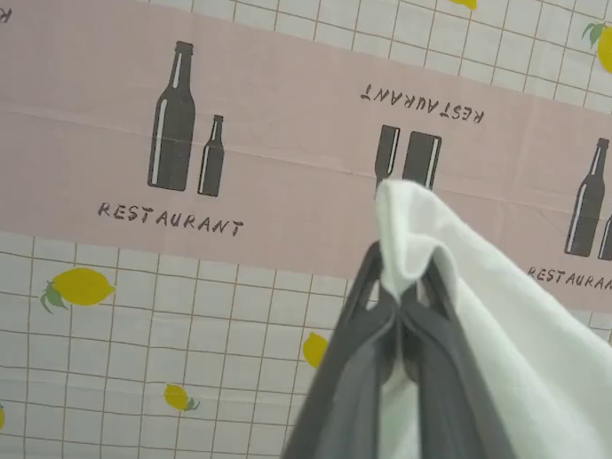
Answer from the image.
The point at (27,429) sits 0.668 m from the camera.
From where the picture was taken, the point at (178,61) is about 0.567 m away.
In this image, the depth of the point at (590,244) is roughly 0.608 m.
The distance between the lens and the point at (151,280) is 0.623 m.
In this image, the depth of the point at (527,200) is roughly 0.597 m.
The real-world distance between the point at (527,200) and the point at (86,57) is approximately 0.610 m.
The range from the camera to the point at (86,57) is 0.568 m.
